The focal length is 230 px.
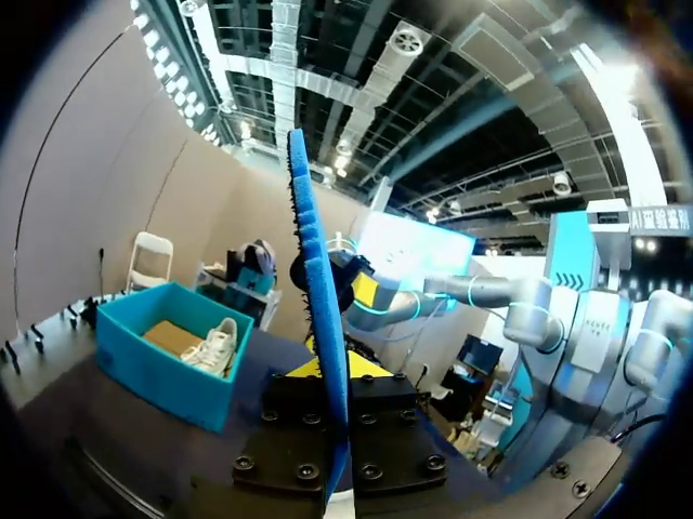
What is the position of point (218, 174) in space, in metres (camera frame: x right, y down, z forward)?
(-1.410, -1.018, 2.148)

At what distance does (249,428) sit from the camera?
354 millimetres

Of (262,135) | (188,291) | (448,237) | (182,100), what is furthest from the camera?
(262,135)

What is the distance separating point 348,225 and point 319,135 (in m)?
5.169

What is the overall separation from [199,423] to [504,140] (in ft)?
19.528

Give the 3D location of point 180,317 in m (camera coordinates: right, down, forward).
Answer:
(-0.519, 0.165, 0.579)

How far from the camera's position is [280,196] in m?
2.425

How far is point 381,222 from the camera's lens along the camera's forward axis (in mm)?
2129

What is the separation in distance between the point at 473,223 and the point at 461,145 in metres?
2.804

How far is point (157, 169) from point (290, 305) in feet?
6.430

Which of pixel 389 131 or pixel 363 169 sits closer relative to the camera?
pixel 389 131

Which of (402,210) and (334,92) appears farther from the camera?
(402,210)

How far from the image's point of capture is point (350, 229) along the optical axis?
2.427 meters

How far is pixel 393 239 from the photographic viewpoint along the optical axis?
204.6 cm

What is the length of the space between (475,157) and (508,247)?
3413mm

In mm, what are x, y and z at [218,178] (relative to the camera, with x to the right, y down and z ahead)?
(-1415, -973, 2171)

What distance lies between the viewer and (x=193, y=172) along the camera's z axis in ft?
6.133

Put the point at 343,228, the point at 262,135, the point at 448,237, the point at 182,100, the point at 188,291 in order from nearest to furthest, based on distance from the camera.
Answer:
1. the point at 188,291
2. the point at 448,237
3. the point at 343,228
4. the point at 182,100
5. the point at 262,135

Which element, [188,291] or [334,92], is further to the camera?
[334,92]

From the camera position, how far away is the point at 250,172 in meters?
2.412

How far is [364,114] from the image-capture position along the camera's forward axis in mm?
4401

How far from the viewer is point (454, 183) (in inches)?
224.75

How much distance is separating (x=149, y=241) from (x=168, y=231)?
305 millimetres
